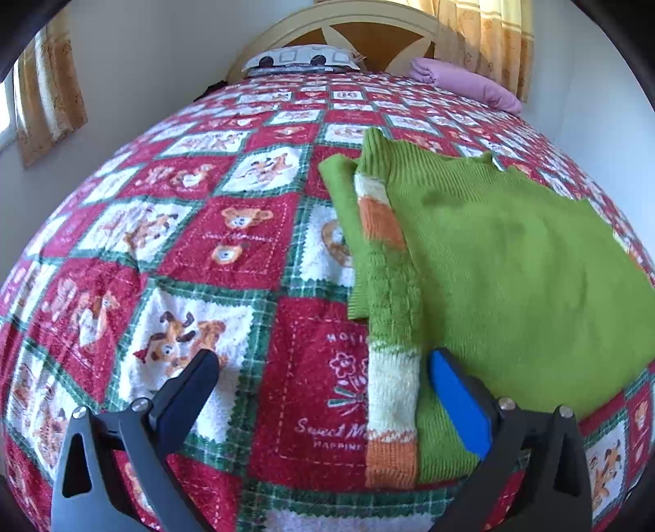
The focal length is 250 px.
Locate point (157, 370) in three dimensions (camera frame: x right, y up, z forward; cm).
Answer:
(-8.4, -4.7, 10.4)

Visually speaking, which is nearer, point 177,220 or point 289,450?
point 289,450

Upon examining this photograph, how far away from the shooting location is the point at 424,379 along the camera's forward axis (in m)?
0.093

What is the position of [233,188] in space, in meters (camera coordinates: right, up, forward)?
(-0.080, 0.084, 0.213)

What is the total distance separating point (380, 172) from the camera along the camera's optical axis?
0.583ft

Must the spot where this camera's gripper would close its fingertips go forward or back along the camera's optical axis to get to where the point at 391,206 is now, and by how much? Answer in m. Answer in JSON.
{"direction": "forward", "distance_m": 0.021}

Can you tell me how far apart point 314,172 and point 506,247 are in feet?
0.569

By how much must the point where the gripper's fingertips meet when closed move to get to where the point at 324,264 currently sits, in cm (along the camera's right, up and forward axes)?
(0.3, 4.4, 1.9)

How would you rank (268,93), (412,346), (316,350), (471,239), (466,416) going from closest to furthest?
(466,416) < (412,346) < (316,350) < (471,239) < (268,93)

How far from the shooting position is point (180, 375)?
8.0 centimetres

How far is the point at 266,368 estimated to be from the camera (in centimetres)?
11.0

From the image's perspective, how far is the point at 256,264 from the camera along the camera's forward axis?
0.496 feet

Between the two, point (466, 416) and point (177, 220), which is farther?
point (177, 220)

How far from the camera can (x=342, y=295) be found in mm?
136

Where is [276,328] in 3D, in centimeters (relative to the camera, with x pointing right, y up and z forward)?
(-2.1, -2.5, 12.3)

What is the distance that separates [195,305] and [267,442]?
8.5cm

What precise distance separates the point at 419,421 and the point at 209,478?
0.091 m

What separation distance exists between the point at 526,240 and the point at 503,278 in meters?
0.064

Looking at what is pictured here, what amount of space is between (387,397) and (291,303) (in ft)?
0.230

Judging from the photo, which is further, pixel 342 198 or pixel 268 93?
pixel 268 93

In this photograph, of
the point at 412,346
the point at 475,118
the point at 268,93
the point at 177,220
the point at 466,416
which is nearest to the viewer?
the point at 466,416

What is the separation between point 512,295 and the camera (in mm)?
111

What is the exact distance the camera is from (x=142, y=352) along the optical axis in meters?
0.109

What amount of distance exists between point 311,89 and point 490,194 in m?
0.637

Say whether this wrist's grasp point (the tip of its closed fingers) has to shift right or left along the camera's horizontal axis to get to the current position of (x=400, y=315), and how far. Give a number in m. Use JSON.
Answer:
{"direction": "right", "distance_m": 0.034}

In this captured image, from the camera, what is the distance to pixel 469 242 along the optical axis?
13.8 cm

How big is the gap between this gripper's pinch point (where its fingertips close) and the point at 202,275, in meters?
0.083
